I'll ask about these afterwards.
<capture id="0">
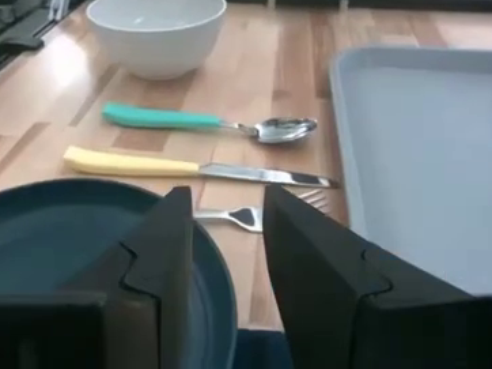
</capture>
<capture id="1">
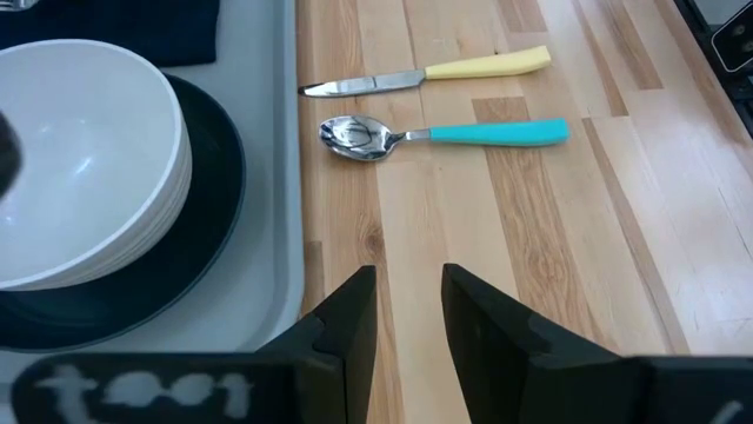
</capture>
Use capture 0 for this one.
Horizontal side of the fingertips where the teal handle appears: left
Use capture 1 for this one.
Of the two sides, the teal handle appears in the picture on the right.
